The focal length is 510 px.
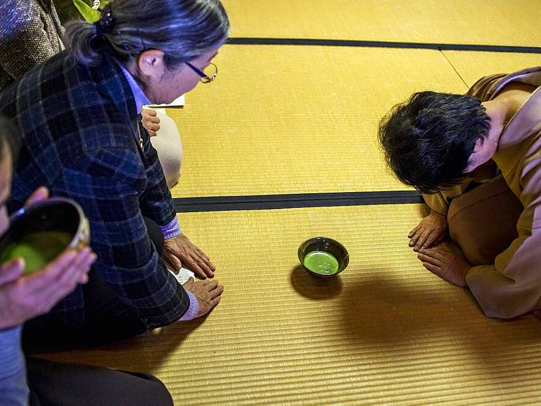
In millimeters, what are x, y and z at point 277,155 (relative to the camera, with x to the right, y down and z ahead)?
(32, -207, 2233)

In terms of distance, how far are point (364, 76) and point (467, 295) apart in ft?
4.41

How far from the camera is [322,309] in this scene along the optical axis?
174 cm

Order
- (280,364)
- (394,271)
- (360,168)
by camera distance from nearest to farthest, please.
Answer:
(280,364) → (394,271) → (360,168)

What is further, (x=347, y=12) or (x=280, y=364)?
(x=347, y=12)

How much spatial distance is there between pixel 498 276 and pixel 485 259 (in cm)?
15

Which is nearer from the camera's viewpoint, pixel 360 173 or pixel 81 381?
pixel 81 381

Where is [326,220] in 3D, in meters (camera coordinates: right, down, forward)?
(0.22, 0.07, 2.03)

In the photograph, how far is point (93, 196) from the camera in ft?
3.90

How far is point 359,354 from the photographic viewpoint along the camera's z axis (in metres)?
1.63

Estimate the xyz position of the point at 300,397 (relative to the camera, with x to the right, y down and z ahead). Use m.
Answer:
(0.09, 0.58, 1.52)

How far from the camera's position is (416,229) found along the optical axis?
79.2 inches

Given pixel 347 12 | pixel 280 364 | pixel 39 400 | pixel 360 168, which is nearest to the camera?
pixel 39 400

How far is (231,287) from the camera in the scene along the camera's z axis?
1769 mm

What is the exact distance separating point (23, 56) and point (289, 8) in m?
1.90

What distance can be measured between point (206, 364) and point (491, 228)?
1130 millimetres

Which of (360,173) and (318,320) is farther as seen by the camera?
(360,173)

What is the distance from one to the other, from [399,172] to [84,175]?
3.20 ft

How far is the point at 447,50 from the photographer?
297 cm

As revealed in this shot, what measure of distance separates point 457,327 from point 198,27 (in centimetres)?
129

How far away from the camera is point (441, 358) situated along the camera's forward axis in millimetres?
1644

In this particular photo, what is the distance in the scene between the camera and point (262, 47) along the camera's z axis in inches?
110

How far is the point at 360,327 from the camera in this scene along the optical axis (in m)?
1.70
